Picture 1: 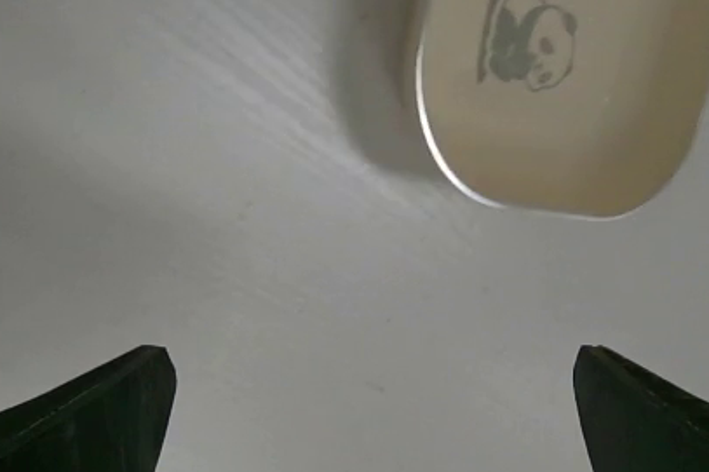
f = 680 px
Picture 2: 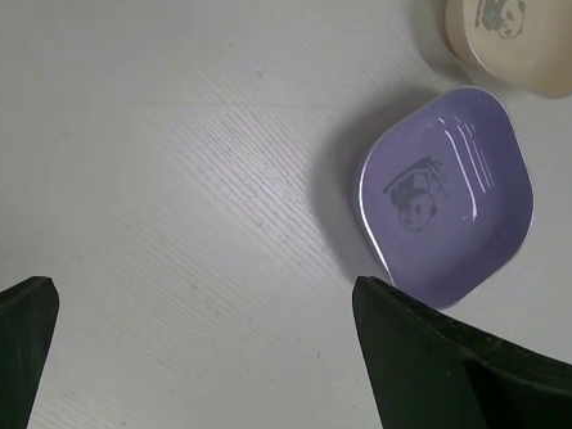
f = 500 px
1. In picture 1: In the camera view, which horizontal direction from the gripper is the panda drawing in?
Right
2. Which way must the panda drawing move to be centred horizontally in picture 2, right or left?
Left
